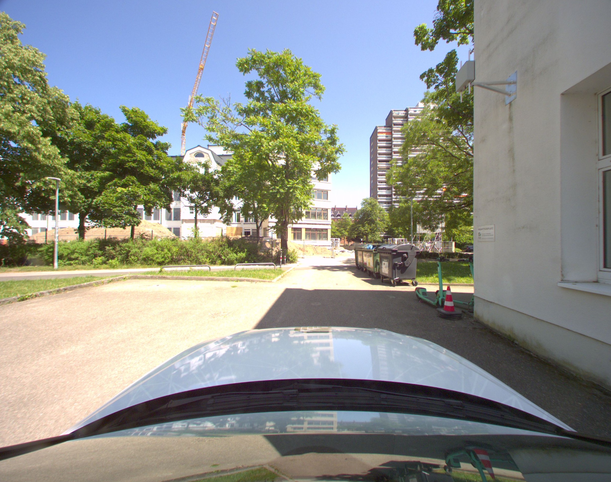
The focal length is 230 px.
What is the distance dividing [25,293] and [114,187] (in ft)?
30.6

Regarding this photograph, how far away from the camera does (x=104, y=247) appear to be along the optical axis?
1351 cm

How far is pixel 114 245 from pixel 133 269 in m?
2.57

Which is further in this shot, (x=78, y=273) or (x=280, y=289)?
(x=78, y=273)

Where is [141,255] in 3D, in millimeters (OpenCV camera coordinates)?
(-10013, 964, 13627)

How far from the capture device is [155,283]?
8.44 meters

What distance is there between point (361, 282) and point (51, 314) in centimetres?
864

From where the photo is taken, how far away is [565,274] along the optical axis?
2803mm

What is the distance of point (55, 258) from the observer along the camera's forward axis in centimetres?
1133

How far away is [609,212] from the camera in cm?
284

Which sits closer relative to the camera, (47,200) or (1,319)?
(1,319)

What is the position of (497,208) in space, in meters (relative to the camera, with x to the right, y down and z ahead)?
(3.09, -0.50, 3.77)

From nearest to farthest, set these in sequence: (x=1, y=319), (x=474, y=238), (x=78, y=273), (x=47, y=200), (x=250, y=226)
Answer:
(x=474, y=238) → (x=1, y=319) → (x=78, y=273) → (x=47, y=200) → (x=250, y=226)

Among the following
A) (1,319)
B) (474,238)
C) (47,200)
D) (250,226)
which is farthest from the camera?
(250,226)

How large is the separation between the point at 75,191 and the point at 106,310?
1250 cm

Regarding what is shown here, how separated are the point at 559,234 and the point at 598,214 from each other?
43cm

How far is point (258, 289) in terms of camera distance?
753 centimetres

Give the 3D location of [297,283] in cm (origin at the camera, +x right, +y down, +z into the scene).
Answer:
(-48, 164, 859)

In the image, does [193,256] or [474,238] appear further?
[193,256]

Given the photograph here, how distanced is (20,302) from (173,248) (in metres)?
8.83

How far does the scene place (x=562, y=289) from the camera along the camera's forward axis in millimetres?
2743

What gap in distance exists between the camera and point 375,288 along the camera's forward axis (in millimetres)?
7733

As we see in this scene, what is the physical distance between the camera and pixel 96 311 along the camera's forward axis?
17.2 ft
